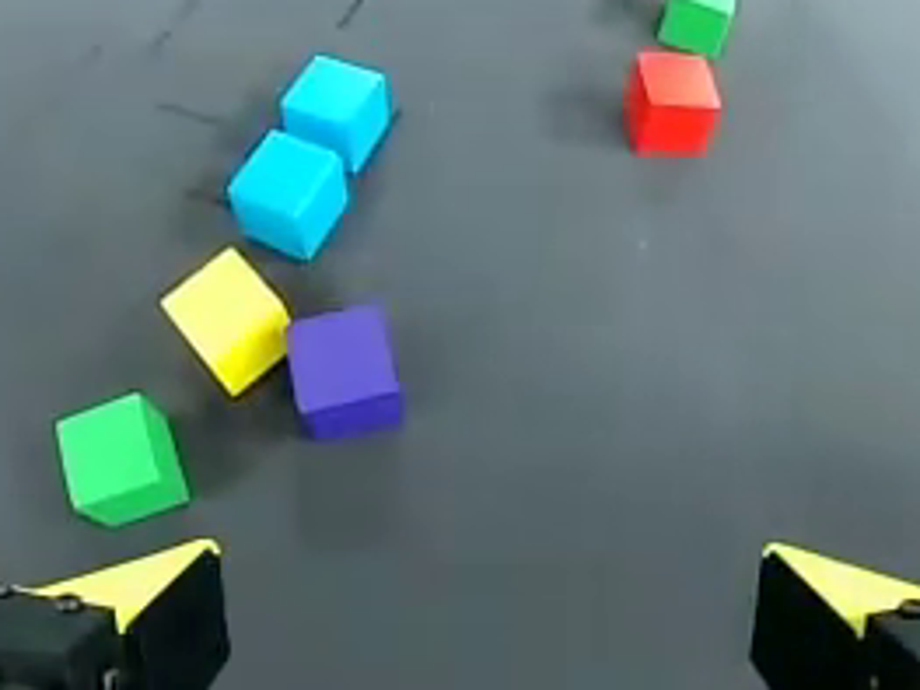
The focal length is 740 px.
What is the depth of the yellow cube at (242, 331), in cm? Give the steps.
True size ≈ 3.7 cm
Edge pixels: (197, 274), (268, 365)
Size in pixels = √((268 − 197)² + (365 − 274)²) = 115 px
Distance = focal length × true size ÷ size in pixels = 740 × 3.7 ÷ 115 = 23.8 cm
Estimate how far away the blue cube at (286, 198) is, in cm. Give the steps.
True size ≈ 3.8 cm
Edge pixels: (260, 238), (320, 148)
Size in pixels = √((320 − 260)² + (238 − 148)²) = 108 px
Distance = focal length × true size ÷ size in pixels = 740 × 3.8 ÷ 108 = 26.0 cm
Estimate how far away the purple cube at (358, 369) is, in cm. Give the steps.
True size ≈ 3.0 cm
Edge pixels: (295, 384), (394, 362)
Size in pixels = √((394 − 295)² + (384 − 362)²) = 101 px
Distance = focal length × true size ÷ size in pixels = 740 × 3.0 ÷ 101 = 22.0 cm
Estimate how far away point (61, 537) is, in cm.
20.8
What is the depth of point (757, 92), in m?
0.322
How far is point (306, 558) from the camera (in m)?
0.213
